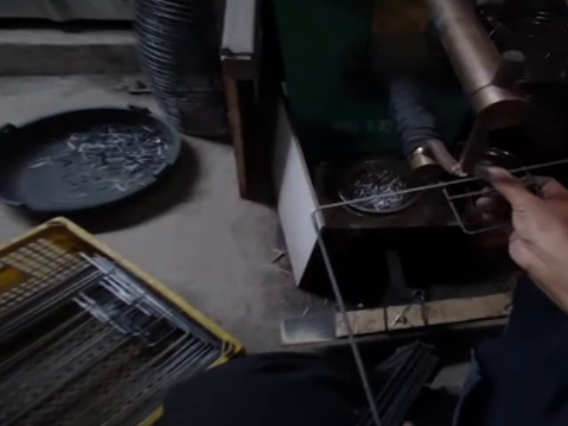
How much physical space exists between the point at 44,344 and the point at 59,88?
91.3 centimetres

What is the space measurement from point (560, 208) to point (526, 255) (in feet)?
0.19

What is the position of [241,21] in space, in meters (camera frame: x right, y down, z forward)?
(-0.038, -0.226, 0.397)

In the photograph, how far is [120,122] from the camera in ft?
4.45

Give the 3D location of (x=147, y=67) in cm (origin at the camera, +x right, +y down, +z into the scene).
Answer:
(-29.5, -44.1, 109.5)

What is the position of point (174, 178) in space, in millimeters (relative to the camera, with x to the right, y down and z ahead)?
(-266, -132, 1336)

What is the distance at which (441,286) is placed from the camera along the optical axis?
1.03 meters

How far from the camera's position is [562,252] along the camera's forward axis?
0.975 feet

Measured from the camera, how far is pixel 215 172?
1.26m

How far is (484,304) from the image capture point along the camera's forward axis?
0.84m

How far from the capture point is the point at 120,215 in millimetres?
1480

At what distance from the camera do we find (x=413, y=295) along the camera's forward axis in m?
0.88

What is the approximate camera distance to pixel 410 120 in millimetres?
536

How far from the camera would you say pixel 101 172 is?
4.324 ft
